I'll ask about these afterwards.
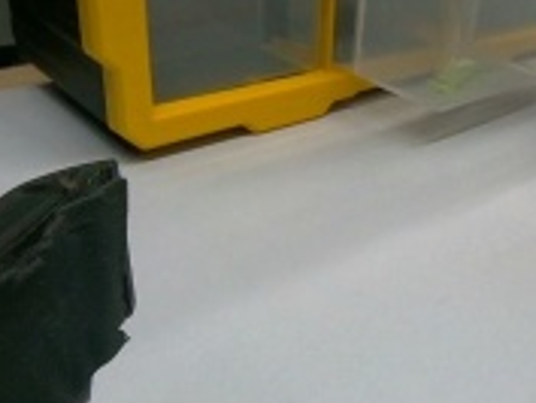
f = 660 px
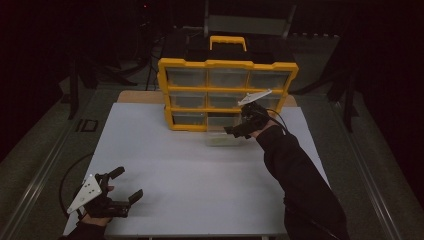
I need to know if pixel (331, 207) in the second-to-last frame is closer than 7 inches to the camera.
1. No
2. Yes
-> 1. No
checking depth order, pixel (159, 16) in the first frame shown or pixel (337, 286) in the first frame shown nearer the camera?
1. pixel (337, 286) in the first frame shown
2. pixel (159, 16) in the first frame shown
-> 1. pixel (337, 286) in the first frame shown
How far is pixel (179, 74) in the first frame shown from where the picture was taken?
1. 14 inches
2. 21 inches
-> 1. 14 inches
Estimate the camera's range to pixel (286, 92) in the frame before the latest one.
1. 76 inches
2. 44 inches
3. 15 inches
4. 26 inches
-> 3. 15 inches
